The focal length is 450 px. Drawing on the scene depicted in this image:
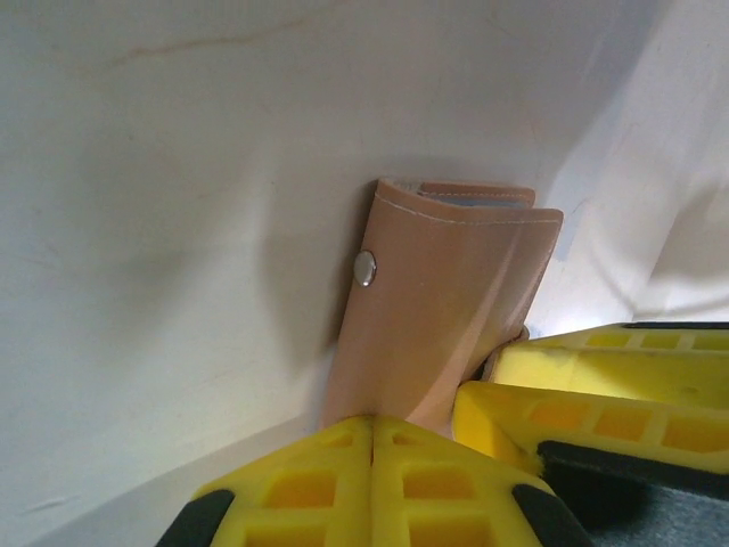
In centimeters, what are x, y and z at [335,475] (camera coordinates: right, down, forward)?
(-0.5, 3.2, 7.0)

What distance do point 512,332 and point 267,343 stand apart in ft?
0.264

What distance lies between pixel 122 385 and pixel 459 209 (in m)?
0.058

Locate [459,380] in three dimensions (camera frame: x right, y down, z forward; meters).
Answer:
(0.023, 0.026, 0.109)

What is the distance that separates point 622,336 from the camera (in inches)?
4.78

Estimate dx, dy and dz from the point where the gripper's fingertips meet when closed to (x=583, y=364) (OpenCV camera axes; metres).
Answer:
(0.055, -0.011, 0.022)

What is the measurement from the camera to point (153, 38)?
4.8 cm

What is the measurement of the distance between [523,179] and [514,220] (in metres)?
0.048

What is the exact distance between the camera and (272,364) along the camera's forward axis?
0.082 m

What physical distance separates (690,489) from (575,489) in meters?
0.016

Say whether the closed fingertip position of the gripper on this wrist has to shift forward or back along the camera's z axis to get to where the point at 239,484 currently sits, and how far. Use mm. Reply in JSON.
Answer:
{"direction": "back", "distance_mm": 28}

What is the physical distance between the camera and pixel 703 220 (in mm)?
589

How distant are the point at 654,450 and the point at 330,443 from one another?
0.176 feet

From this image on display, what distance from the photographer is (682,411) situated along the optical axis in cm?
7.9

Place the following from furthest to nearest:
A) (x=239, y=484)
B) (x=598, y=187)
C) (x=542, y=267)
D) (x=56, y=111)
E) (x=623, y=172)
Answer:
1. (x=623, y=172)
2. (x=598, y=187)
3. (x=542, y=267)
4. (x=239, y=484)
5. (x=56, y=111)

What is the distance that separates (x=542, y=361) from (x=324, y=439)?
0.230 feet

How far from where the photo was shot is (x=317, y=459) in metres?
0.073

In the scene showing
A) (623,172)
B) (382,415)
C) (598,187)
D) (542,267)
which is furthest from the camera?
(623,172)

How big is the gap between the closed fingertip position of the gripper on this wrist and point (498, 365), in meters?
0.051

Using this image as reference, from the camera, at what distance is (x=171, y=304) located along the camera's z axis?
0.061 m

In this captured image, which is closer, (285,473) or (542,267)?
(285,473)

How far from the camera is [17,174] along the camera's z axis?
43 mm

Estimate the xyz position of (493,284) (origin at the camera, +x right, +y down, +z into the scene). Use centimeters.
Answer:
(2.9, 0.3, 10.1)

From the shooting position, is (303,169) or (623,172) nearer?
(303,169)

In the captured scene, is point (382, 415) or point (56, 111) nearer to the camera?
point (56, 111)

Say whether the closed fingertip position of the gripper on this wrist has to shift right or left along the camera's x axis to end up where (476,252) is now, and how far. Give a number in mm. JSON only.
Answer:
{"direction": "right", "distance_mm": 20}

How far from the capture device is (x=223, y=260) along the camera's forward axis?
6.5 centimetres
